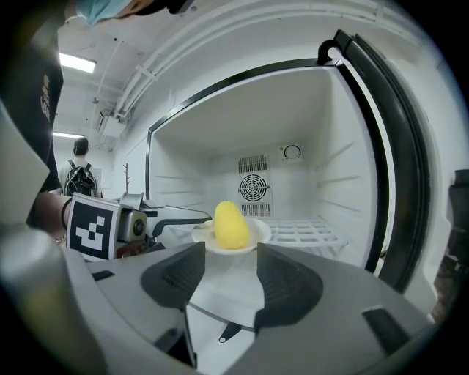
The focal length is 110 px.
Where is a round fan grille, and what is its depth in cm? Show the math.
Position in the image: (255, 187)
Endpoints: (241, 181), (265, 194)
Apparent size = √((265 - 241)² + (194 - 181)²) = 27 px
True size ≈ 8.1 cm
Depth = focal length · true size / apparent size = 110 · 8.1 / 27 = 33.0 cm
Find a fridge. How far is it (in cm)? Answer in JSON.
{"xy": [323, 139], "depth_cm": 16.5}
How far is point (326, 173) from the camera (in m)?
0.18
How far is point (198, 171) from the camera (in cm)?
36.5
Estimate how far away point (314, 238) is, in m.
0.14
